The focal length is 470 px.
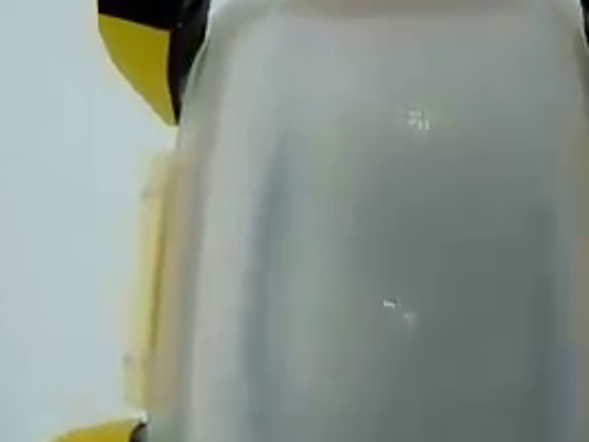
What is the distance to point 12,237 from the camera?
223 mm

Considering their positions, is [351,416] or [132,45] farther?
[351,416]

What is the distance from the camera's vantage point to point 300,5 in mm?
164

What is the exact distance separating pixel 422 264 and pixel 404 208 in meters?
0.020

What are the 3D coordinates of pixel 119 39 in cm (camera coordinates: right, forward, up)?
(-4.7, 11.0, 4.5)

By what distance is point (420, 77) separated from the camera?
159mm

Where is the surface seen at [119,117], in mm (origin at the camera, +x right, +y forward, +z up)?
(-89, 220, 49)

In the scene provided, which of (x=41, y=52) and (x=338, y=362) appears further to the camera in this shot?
(x=41, y=52)

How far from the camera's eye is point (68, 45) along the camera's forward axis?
251 mm

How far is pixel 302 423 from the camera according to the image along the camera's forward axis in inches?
6.00

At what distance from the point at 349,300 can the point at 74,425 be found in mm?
141

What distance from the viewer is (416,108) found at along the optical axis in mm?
160

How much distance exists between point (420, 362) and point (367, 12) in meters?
0.125

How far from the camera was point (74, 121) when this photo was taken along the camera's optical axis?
0.230 m

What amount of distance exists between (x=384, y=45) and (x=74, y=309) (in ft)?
0.568

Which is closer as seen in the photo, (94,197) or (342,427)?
(342,427)

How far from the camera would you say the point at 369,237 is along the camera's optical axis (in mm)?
160

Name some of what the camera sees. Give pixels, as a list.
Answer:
- clear container (387,333)
